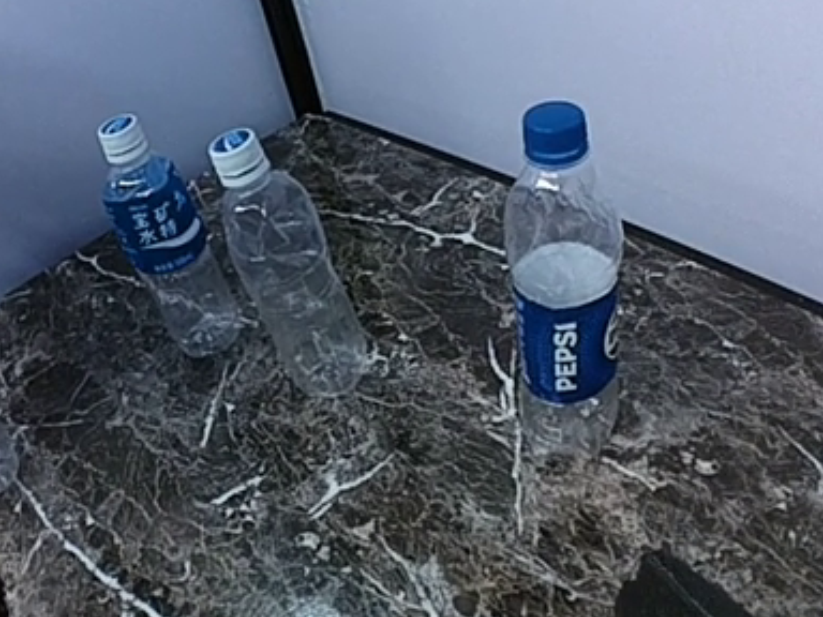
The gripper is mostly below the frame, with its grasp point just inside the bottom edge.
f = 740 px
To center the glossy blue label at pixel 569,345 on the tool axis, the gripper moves 135mm to the right and 127mm down.
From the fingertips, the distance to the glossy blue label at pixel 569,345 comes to 307mm.
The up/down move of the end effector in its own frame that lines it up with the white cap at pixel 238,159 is 61mm down.
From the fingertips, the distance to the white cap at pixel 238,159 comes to 354mm.
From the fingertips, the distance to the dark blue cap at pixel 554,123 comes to 270mm.
